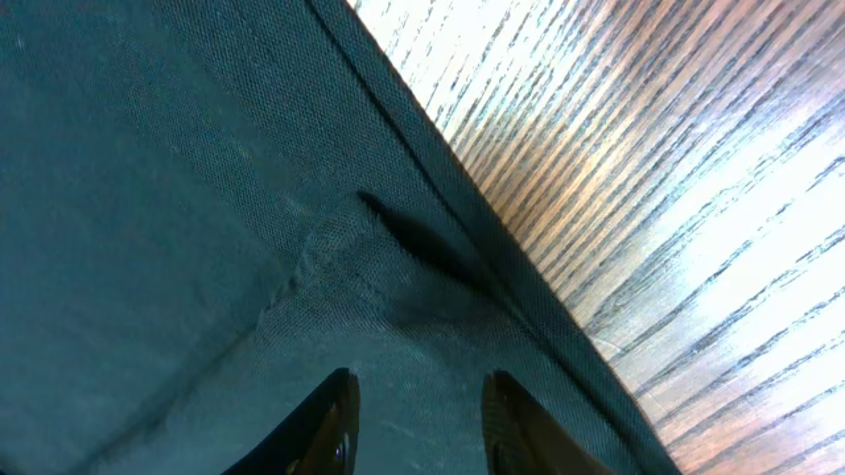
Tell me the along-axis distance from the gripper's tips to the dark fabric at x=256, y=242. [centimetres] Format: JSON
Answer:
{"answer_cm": 5.0}
